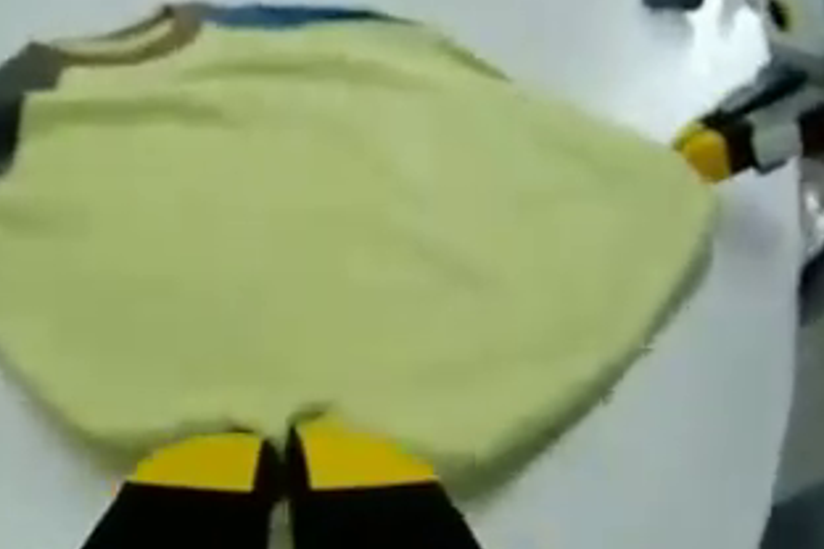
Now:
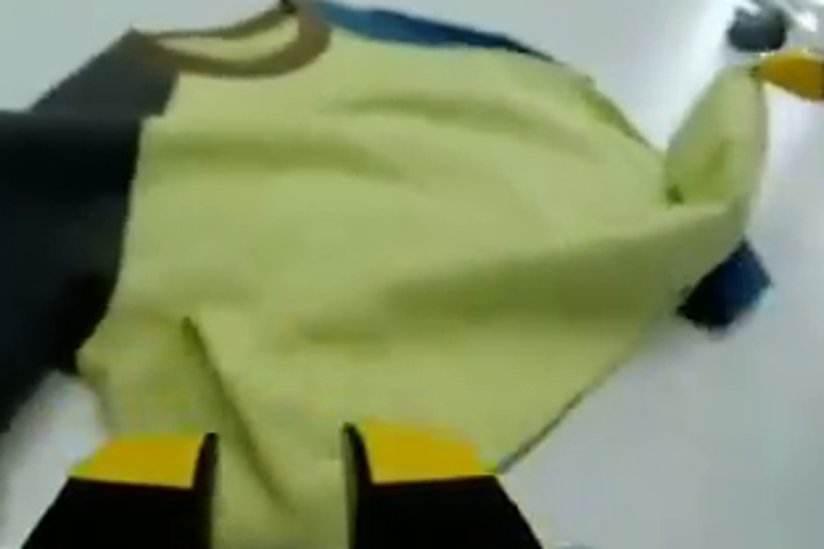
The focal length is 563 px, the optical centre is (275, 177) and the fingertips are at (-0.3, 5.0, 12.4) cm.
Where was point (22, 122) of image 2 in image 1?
out of view
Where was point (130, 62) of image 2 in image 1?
[28, 63]
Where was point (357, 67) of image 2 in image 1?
[219, 46]
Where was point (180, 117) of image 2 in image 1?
[62, 93]
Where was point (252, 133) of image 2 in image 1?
[122, 99]
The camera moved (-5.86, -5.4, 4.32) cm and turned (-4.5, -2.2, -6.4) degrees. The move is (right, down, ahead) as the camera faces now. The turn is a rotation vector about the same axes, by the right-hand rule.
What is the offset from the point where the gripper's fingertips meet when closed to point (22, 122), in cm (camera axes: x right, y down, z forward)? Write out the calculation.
Same point in image 1: out of view, so can't triangulate
Estimated depth ≈ 21.4 cm
Right of the camera ≈ -10.4 cm
Down from the camera ≈ -2.3 cm
Offset = (right, down, depth) − fingertips = (-10.4, -2.3, 21.4) − (-0.3, 5.0, 12.4) = (-10.1, -7.3, 9.0) cm
Between the fingers? no
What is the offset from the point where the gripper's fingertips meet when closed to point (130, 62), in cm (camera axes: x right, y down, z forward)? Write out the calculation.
Same point in image 1: (28, 63)
Lens distortion: too large to triangulate
Estimated depth ≈ 28.6 cm
Right of the camera ≈ -7.7 cm
Down from the camera ≈ -6.1 cm
Offset = (right, down, depth) − fingertips = (-7.7, -6.1, 28.6) − (-0.3, 5.0, 12.4) = (-7.4, -11.1, 16.2) cm
Between the fingers? no
